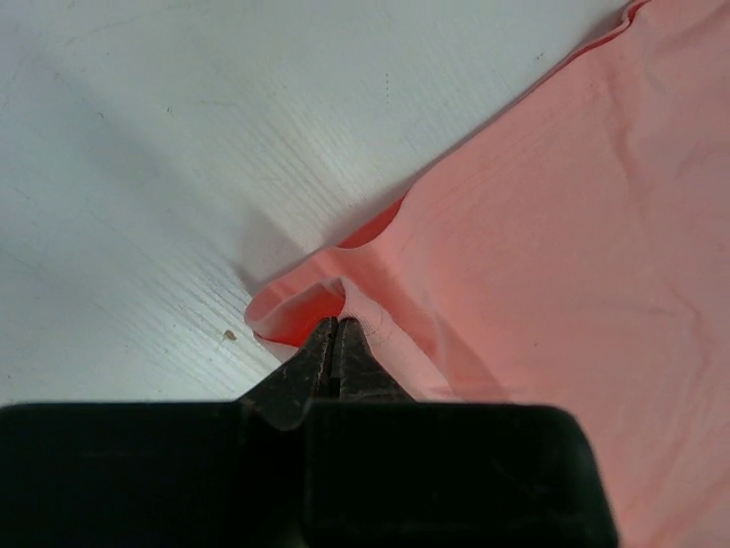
(1) The point at [251, 178] is how far from the camera in millimetres? Reply in plain English.
Solution: The point at [251, 178] has a depth from the camera of 201 millimeters.
(2) Quick one: the point at [184, 119] nearer the lens than the point at [415, 171]? Answer yes or no.
Solution: yes
(3) Of the two, the point at [243, 427] and the point at [159, 315], which is closest to the camera? Reply in plain English.
Solution: Between the point at [243, 427] and the point at [159, 315], the one closer to the camera is the point at [243, 427].
(4) Given 170 millimeters, is the point at [427, 159] nearer the camera than that? Answer yes or no.
Solution: no
(5) How far from the camera would you say the point at [681, 281] is in millimetres? Reply in plain English.
Solution: The distance from the camera to the point at [681, 281] is 322 millimeters.
(6) Can you measure the point at [251, 178] to the point at [681, 281] in millimetres? Reply in plain English.
Solution: Measured in 3D, the distance from the point at [251, 178] to the point at [681, 281] is 312 millimeters.
